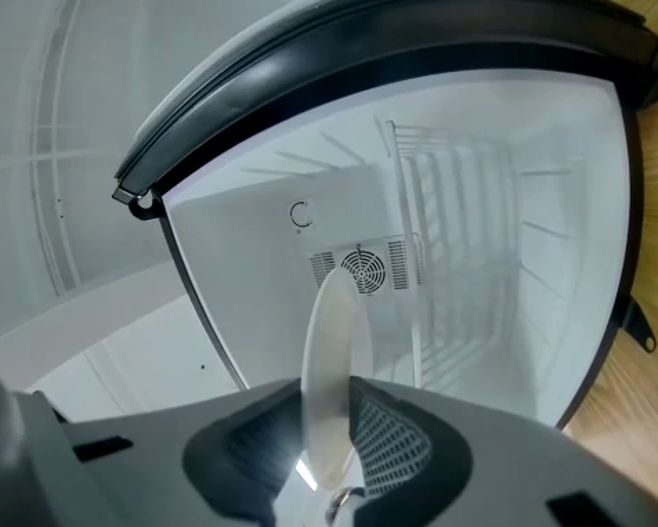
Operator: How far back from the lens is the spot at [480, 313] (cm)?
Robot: 31.1cm
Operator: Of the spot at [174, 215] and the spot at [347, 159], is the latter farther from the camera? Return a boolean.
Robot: true
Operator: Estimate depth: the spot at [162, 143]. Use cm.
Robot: 12.0cm
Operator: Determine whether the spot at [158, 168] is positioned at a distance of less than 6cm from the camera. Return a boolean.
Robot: false
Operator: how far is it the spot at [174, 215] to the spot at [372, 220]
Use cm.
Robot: 27.2cm
